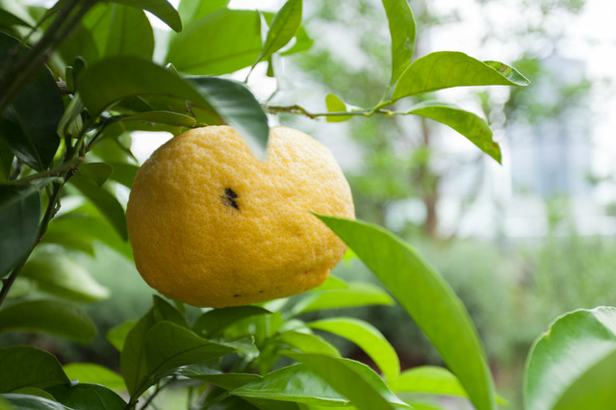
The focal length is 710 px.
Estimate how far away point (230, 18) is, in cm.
41.8
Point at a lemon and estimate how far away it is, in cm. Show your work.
Position in the image: (236, 217)
Opposite edges: (128, 230), (351, 203)
Apparent size = sqrt((351 - 128)^2 + (230 - 203)^2) = 225 px
Real size ≈ 10.0 cm
Distance from the camera = focal length * real size / apparent size = 710 * 10.0 / 225 = 31.6 cm
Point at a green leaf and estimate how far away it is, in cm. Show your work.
Position in the image: (453, 74)
Opposite edges: (398, 79), (527, 80)
Apparent size = sqrt((527 - 398)^2 + (80 - 79)^2) = 129 px
Real size ≈ 6.0 cm
Distance from the camera = focal length * real size / apparent size = 710 * 6.0 / 129 = 33.0 cm
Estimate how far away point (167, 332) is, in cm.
31.5
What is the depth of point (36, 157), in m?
0.310
